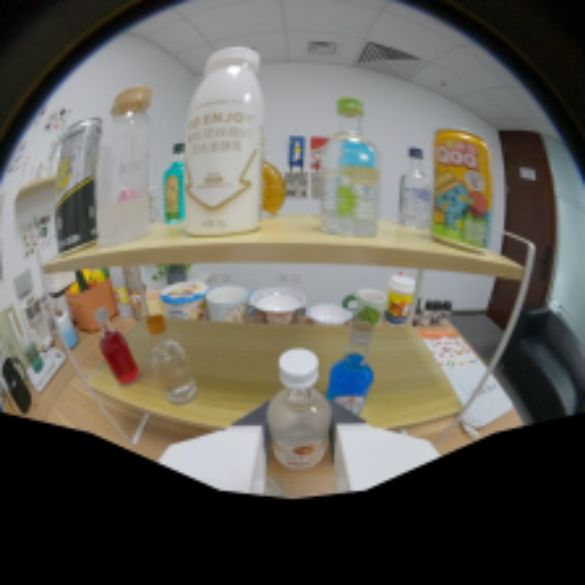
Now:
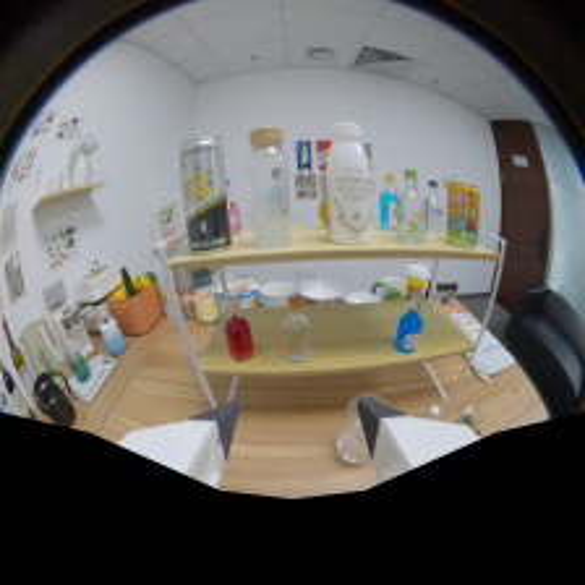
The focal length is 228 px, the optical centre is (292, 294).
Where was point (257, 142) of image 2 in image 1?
[116, 107]
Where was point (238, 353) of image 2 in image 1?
[119, 377]
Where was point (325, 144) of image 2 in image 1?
[320, 142]
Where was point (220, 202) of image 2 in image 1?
[74, 193]
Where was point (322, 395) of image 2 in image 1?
hidden
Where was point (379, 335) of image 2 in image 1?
hidden
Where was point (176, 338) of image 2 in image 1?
hidden
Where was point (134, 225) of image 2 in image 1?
hidden
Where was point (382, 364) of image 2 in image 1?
hidden
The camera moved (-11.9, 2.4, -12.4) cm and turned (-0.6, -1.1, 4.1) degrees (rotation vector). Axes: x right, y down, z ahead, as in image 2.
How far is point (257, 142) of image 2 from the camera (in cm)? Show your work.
Same point in image 1: (116, 107)
Lens distortion: too large to triangulate
Depth by eye: about 21.2 cm
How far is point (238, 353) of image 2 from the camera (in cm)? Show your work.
Same point in image 1: (119, 377)
Lens distortion: too large to triangulate
Depth by eye: about 32.8 cm
